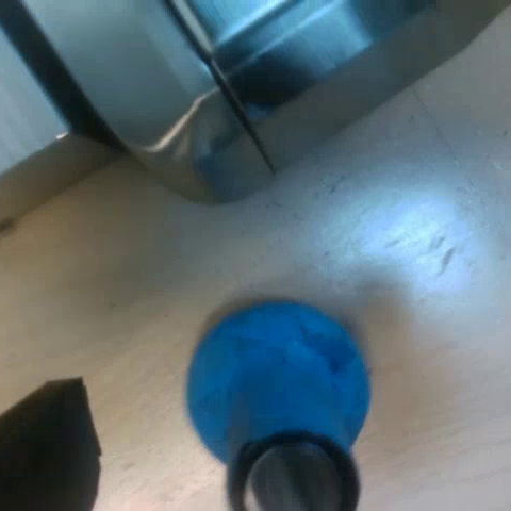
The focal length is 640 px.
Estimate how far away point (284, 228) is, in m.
0.179
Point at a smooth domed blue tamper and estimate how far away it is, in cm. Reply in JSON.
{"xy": [279, 393], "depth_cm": 13.6}
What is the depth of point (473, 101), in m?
0.177
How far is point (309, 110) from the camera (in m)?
0.132
